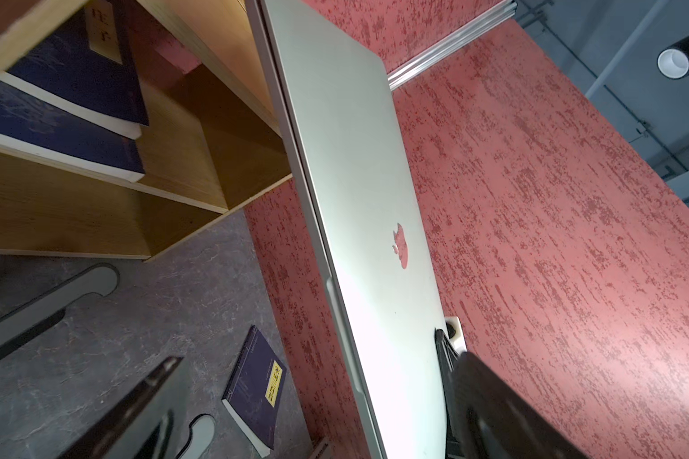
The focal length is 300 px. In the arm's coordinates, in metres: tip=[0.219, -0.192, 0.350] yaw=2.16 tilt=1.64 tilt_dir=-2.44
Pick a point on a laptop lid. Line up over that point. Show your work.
Laptop lid: at (357, 153)
Going straight down, the gripper lands: below the picture
Gap right in the picture: about -0.023 m
Gap up in the picture: about 0.115 m
Picture right, in the arm's axes = (cos(yaw), sin(yaw)) = (cos(2.16), sin(2.16)) = (-0.556, 0.831)
Picture up, in the arm's axes = (-sin(yaw), cos(yaw)) = (-0.831, -0.556)
Move = gap right * picture right + gap up * picture up = -0.023 * (-0.556, 0.831) + 0.115 * (-0.831, -0.556) = (-0.083, -0.083) m
Target = tip + move = (0.219, -0.192) + (-0.083, -0.083) = (0.136, -0.275) m
Length of the move = sqrt((-0.083)^2 + (-0.083)^2) = 0.117 m
Lined up to begin with (within 0.02 m)? 0.117 >= 0.02, so no
